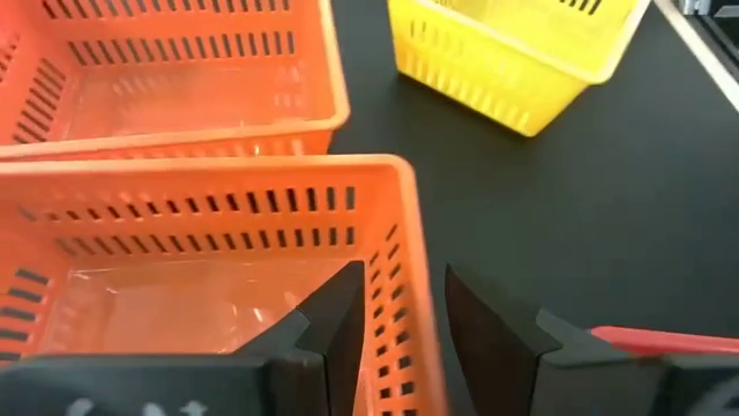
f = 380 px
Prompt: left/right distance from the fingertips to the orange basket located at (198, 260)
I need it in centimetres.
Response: Measured sideways from the fingers, the position of the orange basket located at (198, 260) is 8.5 cm left.

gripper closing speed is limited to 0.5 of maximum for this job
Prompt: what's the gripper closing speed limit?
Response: 0.5 of maximum

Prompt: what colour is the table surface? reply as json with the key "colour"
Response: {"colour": "black"}

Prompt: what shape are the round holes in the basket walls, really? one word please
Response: rectangular

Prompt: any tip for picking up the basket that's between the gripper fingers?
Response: grip it gently by the side wall near the rim and lift slowly so it stays level.

